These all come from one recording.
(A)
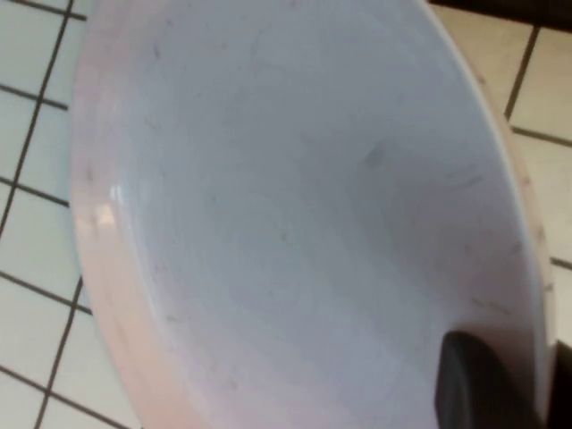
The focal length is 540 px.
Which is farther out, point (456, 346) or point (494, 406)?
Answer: point (456, 346)
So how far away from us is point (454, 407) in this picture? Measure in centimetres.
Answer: 9.9
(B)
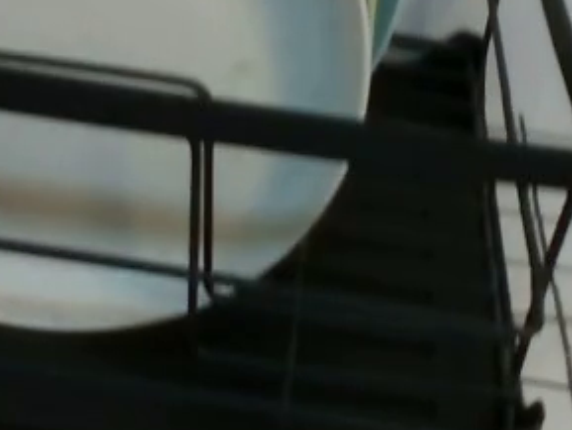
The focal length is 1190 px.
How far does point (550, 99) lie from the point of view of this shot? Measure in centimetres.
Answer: 56.4
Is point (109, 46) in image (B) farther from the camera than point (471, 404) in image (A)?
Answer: yes
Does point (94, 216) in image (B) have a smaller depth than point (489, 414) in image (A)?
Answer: no
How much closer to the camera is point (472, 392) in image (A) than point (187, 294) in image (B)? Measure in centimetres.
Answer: 27.9
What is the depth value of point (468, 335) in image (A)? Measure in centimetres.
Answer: 11.1
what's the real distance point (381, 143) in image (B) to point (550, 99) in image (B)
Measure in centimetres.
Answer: 29.7
